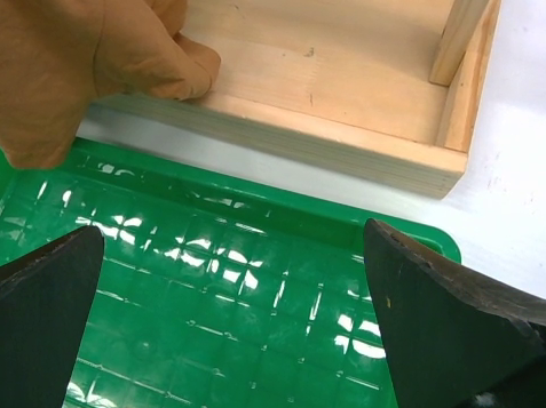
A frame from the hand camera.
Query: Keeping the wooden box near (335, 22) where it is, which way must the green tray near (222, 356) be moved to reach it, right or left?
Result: right
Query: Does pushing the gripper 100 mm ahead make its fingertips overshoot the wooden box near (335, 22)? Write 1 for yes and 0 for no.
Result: 0
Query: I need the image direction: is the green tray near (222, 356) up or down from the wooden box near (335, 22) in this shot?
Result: down
